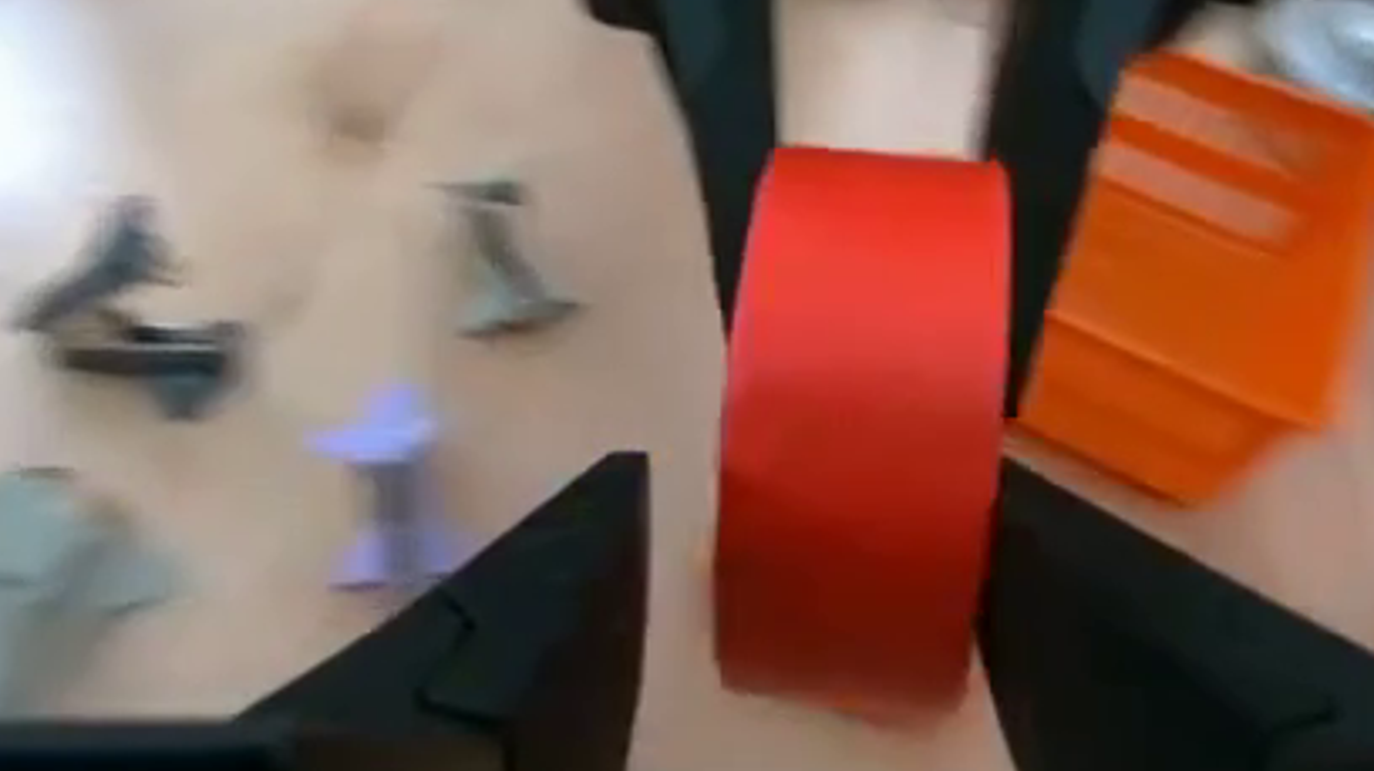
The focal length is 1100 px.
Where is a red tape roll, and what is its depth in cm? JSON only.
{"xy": [867, 341], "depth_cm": 9.4}
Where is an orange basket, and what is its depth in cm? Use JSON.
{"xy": [1210, 294], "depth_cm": 36.7}
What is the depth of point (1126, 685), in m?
0.072
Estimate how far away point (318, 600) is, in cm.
26.4
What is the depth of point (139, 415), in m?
0.297
